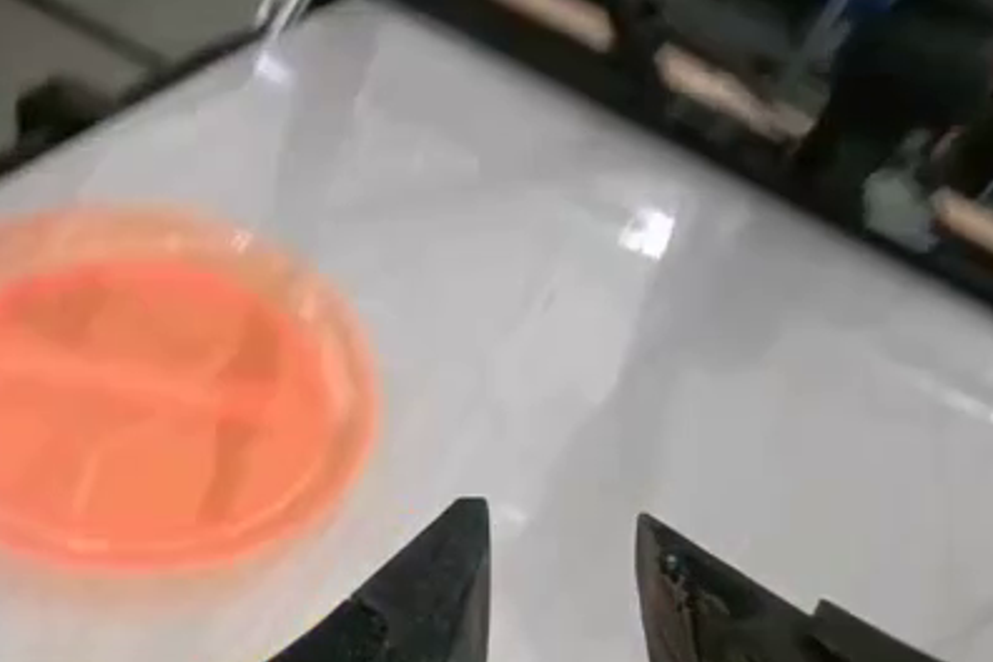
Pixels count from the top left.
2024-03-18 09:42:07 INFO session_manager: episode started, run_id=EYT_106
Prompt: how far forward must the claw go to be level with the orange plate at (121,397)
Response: Close to 15.2 cm.

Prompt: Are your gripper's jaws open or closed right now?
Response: Open

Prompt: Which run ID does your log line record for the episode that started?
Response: The run ID in the log line is EYT_106.

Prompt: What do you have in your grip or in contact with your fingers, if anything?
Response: Nothing

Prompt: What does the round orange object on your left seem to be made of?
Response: Translucent plastic

